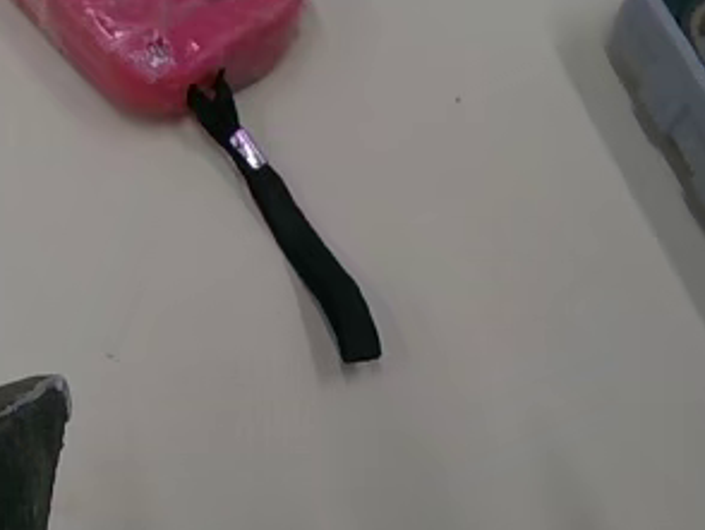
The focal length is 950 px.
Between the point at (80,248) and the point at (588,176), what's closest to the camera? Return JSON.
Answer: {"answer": "point at (80,248)"}
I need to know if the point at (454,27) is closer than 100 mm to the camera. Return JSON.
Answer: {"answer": false}
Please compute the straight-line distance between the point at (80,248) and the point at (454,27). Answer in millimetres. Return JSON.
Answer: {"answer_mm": 108}
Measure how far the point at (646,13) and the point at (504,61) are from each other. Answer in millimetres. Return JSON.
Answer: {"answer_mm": 33}
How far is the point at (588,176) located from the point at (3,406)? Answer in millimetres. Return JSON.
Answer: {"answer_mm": 161}
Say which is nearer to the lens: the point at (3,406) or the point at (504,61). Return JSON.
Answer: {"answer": "point at (3,406)"}
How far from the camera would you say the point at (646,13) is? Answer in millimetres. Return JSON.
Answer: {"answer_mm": 220}
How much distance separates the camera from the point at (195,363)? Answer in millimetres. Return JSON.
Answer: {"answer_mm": 172}
